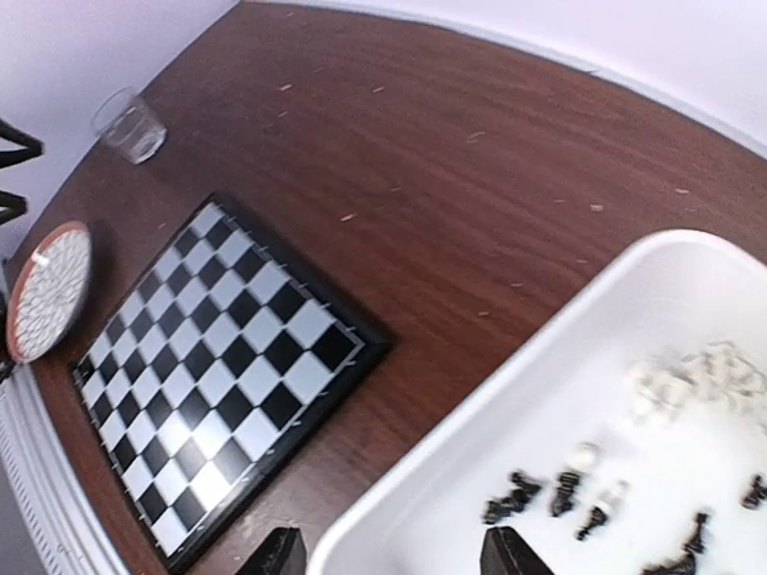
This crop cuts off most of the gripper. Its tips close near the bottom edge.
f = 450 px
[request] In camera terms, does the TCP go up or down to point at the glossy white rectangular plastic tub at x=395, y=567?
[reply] Down
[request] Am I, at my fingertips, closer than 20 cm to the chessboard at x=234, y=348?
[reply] No
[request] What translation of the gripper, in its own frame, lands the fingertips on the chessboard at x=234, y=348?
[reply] 13.4 cm to the left, 9.1 cm down and 26.7 cm forward
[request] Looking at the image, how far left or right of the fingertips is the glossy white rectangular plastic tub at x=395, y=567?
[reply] 0.5 cm to the right
